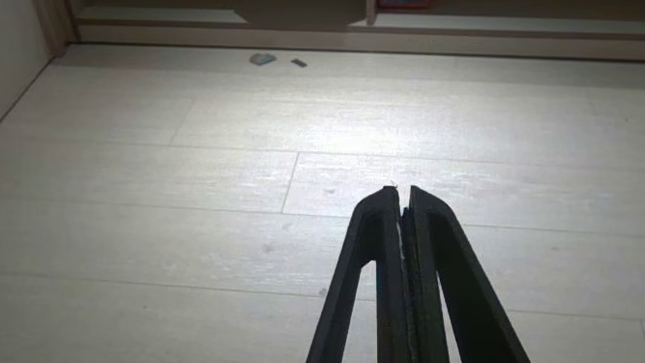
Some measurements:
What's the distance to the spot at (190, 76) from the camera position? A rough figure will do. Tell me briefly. In camera coordinates, the spot at (190, 76) has a depth of 160 centimeters.
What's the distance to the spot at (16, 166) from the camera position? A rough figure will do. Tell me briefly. In camera coordinates, the spot at (16, 166) has a depth of 134 centimeters.
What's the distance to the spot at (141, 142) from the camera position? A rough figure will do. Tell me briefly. In camera coordinates, the spot at (141, 142) has a depth of 138 centimeters.
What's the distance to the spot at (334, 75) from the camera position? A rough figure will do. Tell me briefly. In camera coordinates, the spot at (334, 75) has a depth of 158 centimeters.
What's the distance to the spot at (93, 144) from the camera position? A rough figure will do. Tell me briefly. In camera coordinates, the spot at (93, 144) has a depth of 139 centimeters.
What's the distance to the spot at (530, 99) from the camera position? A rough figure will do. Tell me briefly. In camera coordinates, the spot at (530, 99) has a depth of 145 centimeters.
